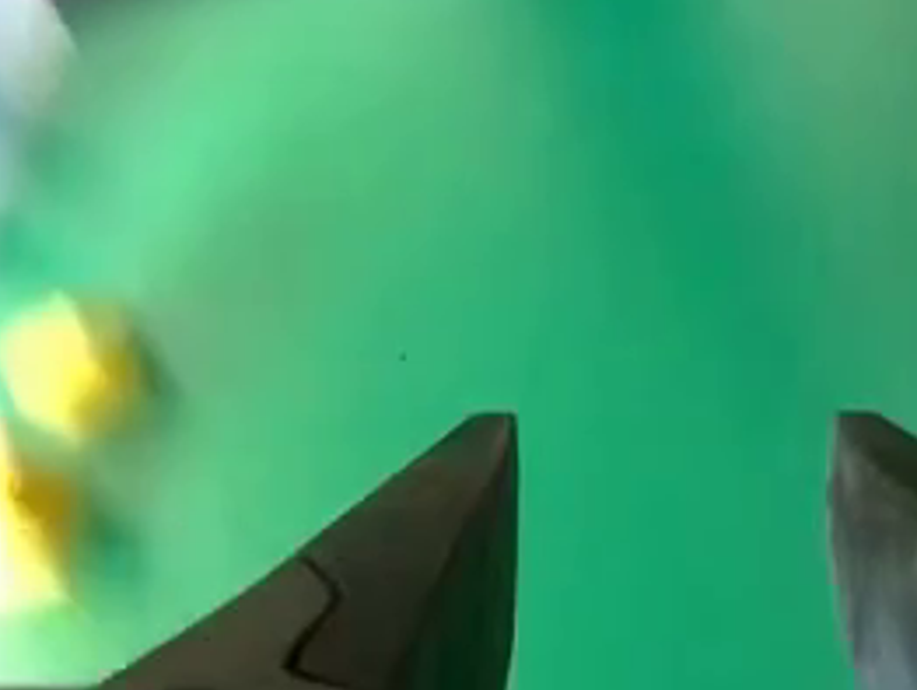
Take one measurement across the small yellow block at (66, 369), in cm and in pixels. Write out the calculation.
Real span ≈ 4.0 cm
Endpoints: (10, 398), (126, 340)
Apparent span = √((126 - 10)² + (398 - 340)²) = 130 px
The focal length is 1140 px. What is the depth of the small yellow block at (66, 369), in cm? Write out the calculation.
Depth = focal length × real span / apparent span = 1140 × 4.0 / 130 = 35.1 cm
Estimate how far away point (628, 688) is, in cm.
24.8
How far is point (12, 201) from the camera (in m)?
0.473
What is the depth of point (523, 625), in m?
0.268
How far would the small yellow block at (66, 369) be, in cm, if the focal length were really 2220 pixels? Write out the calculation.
Depth = focal length × real span / apparent span = 2220 × 4.0 / 130 = 68.3 cm
